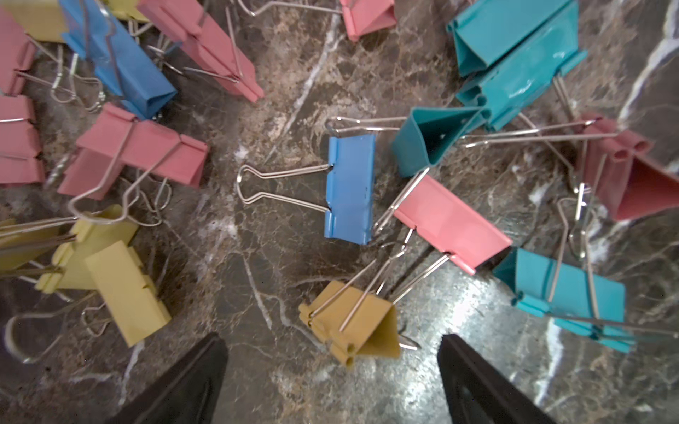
Q: Is the mustard clip at (352, 318) on the gripper's line, within 3cm?
(1) Yes (2) No
A: 1
Q: Would the hand remain short of the mustard clip at (352, 318) following a 3cm forward move along its axis?
(1) Yes (2) No
A: 2
